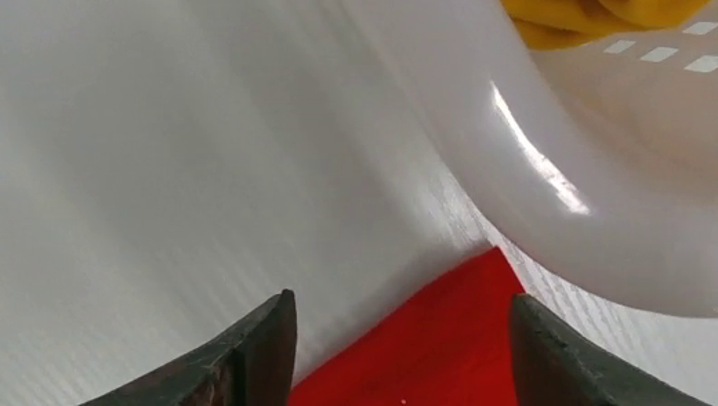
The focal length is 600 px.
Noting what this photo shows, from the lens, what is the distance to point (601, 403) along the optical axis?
7.8 cm

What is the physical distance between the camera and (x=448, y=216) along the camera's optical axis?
169 mm

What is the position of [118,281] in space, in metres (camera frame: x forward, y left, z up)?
(0.167, 0.065, -0.021)

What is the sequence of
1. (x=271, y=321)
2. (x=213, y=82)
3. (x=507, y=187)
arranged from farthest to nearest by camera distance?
(x=213, y=82)
(x=271, y=321)
(x=507, y=187)

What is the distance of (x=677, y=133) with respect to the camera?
87mm

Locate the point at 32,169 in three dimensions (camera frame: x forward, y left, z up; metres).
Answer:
(0.162, 0.084, 0.009)

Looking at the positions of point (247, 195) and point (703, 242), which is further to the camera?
point (247, 195)

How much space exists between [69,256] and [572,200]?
5.68 inches

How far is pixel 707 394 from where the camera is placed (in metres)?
0.181

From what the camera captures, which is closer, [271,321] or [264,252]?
[271,321]

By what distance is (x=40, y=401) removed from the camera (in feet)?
0.559

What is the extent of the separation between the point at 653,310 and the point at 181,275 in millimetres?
132

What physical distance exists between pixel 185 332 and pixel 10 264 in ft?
0.158

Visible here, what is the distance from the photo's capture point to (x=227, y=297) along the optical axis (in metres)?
0.169

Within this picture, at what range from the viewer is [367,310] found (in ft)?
0.563

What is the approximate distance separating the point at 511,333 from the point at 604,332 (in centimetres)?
5.3

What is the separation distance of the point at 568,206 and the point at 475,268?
0.368 ft

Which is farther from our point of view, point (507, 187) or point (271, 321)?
point (271, 321)

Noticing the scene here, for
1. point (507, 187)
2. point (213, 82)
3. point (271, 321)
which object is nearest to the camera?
point (507, 187)

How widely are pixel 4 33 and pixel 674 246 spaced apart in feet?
0.531

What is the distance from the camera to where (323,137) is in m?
0.165

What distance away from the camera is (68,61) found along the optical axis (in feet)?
0.523

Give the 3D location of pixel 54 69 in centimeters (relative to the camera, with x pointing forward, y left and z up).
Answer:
(15.9, 7.6, 3.4)
